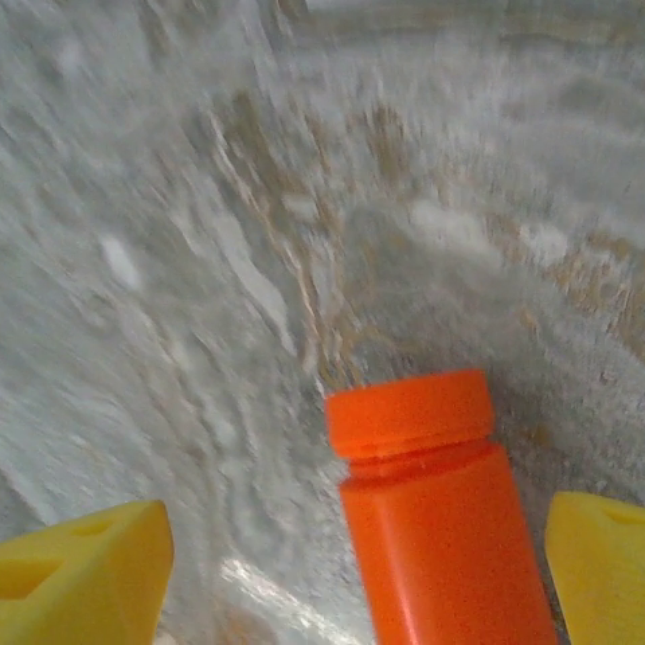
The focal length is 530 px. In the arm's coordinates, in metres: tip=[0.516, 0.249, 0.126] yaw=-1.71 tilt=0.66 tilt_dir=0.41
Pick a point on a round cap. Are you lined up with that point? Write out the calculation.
Round cap: pixel (436, 410)
Spot straight below the gripper: (429, 473)
Error right in the picture ≈ 0.002 m
Error up in the picture ≈ 0.016 m
Picture right, in the arm's axes = (cos(yaw), sin(yaw)) = (cos(-1.71), sin(-1.71)) = (-0.139, -0.990)
Picture up, in the arm's axes = (-sin(yaw), cos(yaw)) = (0.990, -0.139)
Move = error right × picture right + error up × picture up = 0.002 × (-0.139, -0.990) + 0.016 × (0.990, -0.139) = (0.016, -0.004) m
Goal = tip + move = (0.516, 0.249) + (0.016, -0.004) = (0.532, 0.245) m
Distance to move = √(0.016² + (-0.004)²) = 0.016 m
Lined up (within 0.02 m)? 0.016 < 0.02, so yes
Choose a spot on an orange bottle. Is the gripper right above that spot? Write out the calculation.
Orange bottle: pixel (429, 493)
Spot straight below the gripper: (429, 473)
Error right in the picture ≈ 0.000 m
Error up in the picture ≈ -0.005 m
Picture right, in the arm's axes = (cos(yaw), sin(yaw)) = (cos(-1.71), sin(-1.71)) = (-0.139, -0.990)
Picture up, in the arm's axes = (-sin(yaw), cos(yaw)) = (0.990, -0.139)
Move = error right × picture right + error up × picture up = 0.000 × (-0.139, -0.990) + (-0.005) × (0.990, -0.139) = (-0.005, 0.001) m
Goal = tip + move = (0.516, 0.249) + (-0.005, 0.001) = (0.511, 0.250) m
Distance to move = √((-0.005)² + 0.001²) = 0.005 m
Lined up (within 0.02 m)? 0.005 < 0.02, so yes
